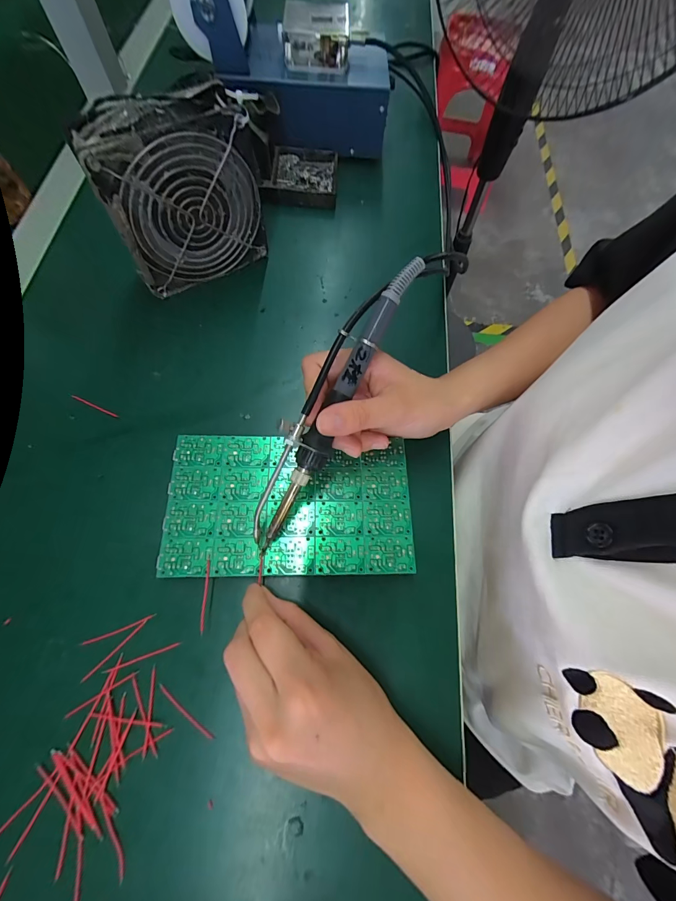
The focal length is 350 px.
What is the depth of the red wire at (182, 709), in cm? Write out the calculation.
Edges: (159, 687), (212, 739)
Actual size across the view ≈ 4.6 cm
Size in pixels = √((212 − 159)² + (739 − 687)²) = 74 px
Depth = focal length × actual size ÷ size in pixels = 350 × 4.6 ÷ 74 = 21.8 cm
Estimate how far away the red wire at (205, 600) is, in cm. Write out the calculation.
Edges: (210, 557), (201, 634)
Actual size across the view ≈ 5.1 cm
Size in pixels = √((210 − 201)² + (634 − 557)²) = 78 px
Depth = focal length × actual size ÷ size in pixels = 350 × 5.1 ÷ 78 = 22.9 cm
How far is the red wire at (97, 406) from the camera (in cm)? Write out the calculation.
Edges: (71, 395), (118, 418)
Actual size across the view ≈ 4.3 cm
Size in pixels = √((118 − 71)² + (418 − 395)²) = 52 px
Depth = focal length × actual size ÷ size in pixels = 350 × 4.3 ÷ 52 = 28.9 cm
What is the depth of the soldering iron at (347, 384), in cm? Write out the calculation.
Edges: (453, 252), (253, 534)
Actual size across the view ≈ 21.9 cm
Size in pixels = √((453 − 253)² + (534 − 252)²) = 346 px
Depth = focal length × actual size ÷ size in pixels = 350 × 21.9 ÷ 346 = 22.2 cm
